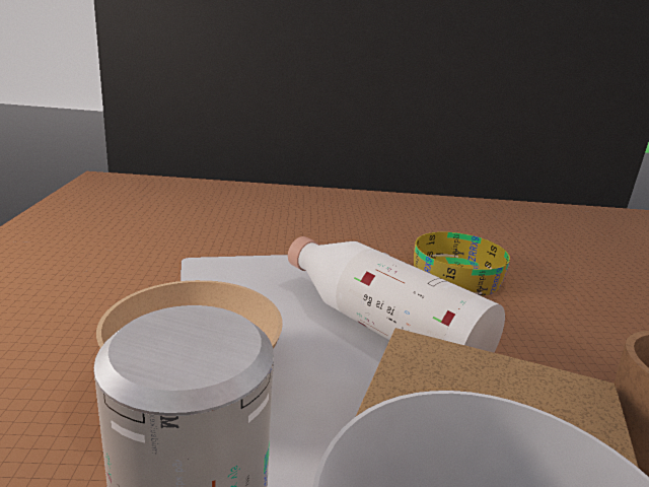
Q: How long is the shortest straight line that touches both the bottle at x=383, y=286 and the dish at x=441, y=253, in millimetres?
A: 66 millimeters
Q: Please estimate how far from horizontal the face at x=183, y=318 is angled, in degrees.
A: 0 deg
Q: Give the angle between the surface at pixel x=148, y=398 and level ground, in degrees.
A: 45 deg
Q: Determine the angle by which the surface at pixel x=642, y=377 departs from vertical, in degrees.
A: 1 deg
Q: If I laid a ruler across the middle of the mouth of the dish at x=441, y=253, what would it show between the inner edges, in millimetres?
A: 93 millimeters
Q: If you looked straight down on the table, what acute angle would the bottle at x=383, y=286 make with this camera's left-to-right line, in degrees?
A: 45 deg
